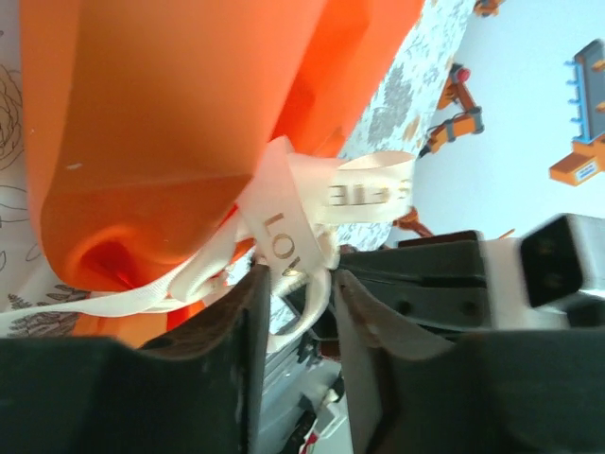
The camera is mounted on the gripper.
The spot at pixel (499, 266) and the spot at pixel (465, 149) differ in depth, and the closer of them is the spot at pixel (499, 266).
Relative to the camera, the spot at pixel (230, 326) sits at a depth of 8.7 cm.
In this image, the depth of the spot at pixel (492, 26) is roughly 70.6 cm.
Looking through the camera, the spot at pixel (502, 266) is about 20.3 cm away.
The camera is separated from the spot at pixel (487, 70) by 72.4 cm.
Seen from the camera, the spot at pixel (358, 265) lies at a depth of 19.6 cm.
The 3D distance between the spot at pixel (358, 265) and the spot at pixel (487, 70) comes to 70.9 cm.
